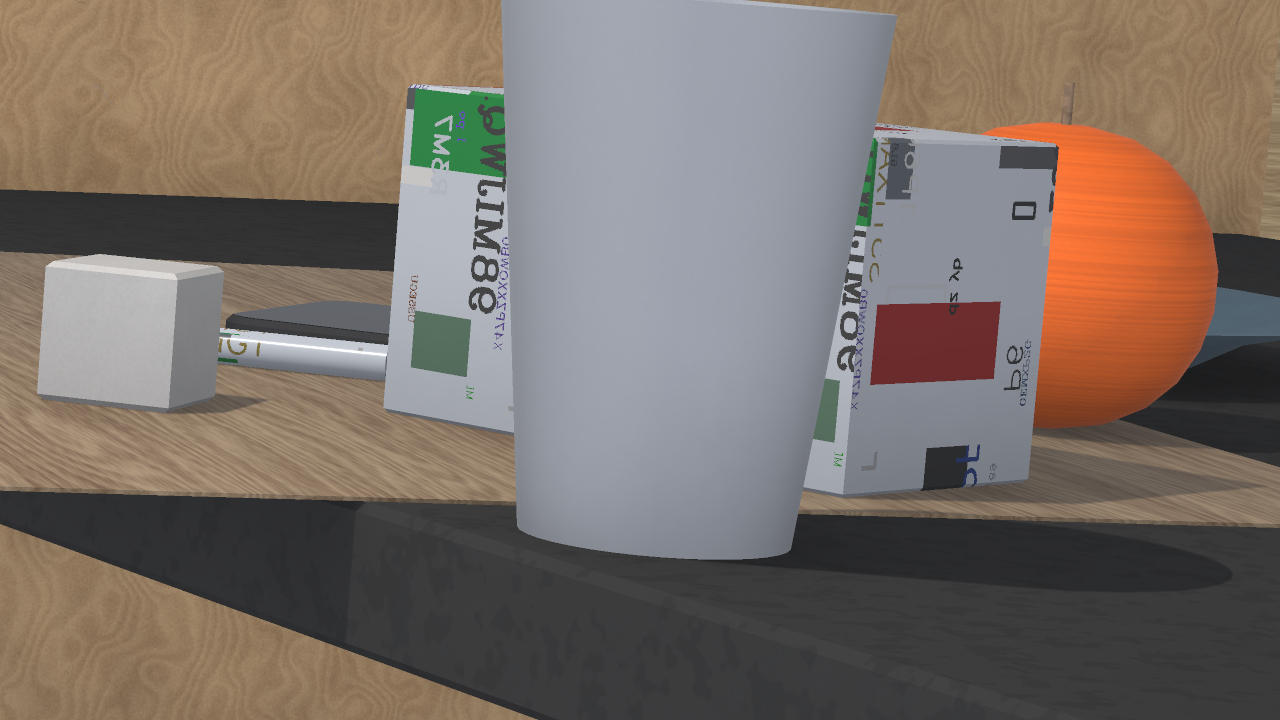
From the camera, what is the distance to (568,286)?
0.725 meters

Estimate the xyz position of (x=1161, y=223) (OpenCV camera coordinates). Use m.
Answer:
(0.122, -0.032, 0.953)

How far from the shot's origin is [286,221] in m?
1.454

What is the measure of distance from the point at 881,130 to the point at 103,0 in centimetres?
70.5

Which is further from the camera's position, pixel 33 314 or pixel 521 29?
pixel 33 314

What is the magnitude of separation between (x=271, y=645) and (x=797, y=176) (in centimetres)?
89.7

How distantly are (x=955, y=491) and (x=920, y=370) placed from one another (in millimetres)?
29

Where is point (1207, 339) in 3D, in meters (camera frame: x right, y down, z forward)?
(0.152, -0.005, 1.085)

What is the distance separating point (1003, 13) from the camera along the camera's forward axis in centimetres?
176.1

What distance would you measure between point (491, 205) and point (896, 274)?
0.102m

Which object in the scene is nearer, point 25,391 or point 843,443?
point 843,443

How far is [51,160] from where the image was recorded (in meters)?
1.506

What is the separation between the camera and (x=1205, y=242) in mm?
965

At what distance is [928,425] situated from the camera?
0.842 meters

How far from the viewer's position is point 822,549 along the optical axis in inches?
29.70

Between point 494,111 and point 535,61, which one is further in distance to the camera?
point 494,111

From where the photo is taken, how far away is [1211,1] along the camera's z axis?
183.0 cm

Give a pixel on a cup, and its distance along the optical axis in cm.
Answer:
(678, 260), 71.7 cm
